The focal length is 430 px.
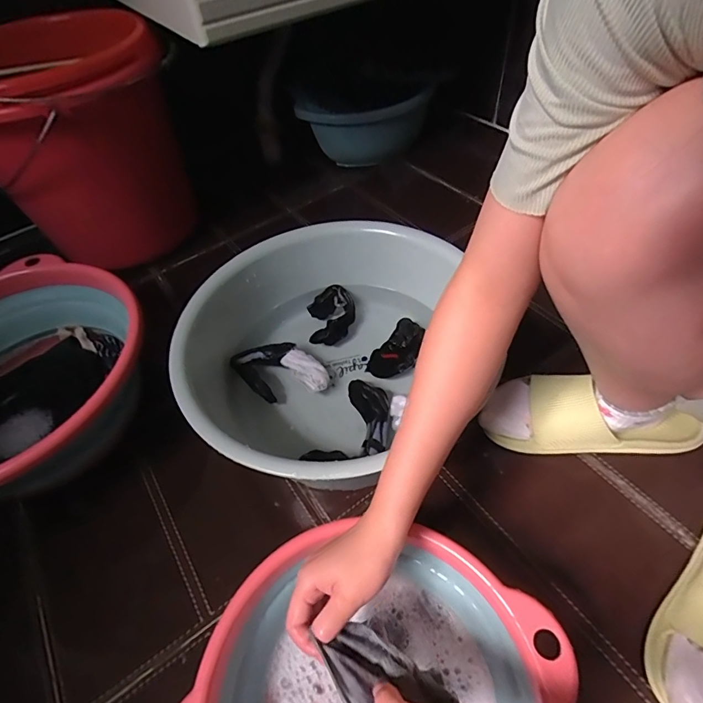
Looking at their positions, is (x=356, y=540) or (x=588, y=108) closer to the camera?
(x=588, y=108)

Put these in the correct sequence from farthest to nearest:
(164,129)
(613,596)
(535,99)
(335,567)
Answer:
(164,129) > (613,596) > (335,567) > (535,99)

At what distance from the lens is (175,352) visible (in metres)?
0.499

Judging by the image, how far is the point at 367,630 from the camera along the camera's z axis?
340 millimetres

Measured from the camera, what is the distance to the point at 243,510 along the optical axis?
0.734m

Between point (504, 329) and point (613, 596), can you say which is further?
point (613, 596)

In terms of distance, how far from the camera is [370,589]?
0.328 m

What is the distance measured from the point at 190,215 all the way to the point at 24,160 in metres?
0.627

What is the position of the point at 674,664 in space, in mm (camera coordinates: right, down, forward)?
(284, 275, 378)

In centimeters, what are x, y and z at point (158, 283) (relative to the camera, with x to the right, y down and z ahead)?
(-36.0, -12.8, 80.4)

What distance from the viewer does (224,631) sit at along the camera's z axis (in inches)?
13.98

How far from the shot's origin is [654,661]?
38.8cm

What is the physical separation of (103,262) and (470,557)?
1093 millimetres

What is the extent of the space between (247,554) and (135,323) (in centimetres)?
43.2

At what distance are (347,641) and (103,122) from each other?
0.797 meters

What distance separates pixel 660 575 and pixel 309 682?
372mm

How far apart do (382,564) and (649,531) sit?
345 mm

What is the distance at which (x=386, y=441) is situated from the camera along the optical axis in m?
0.508

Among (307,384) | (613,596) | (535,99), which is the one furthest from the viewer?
(307,384)

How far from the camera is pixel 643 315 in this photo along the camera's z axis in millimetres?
249

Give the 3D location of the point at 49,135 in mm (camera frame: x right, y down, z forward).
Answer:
(-418, -299, 595)

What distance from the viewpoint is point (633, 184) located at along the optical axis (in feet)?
0.700

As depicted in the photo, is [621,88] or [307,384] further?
[307,384]
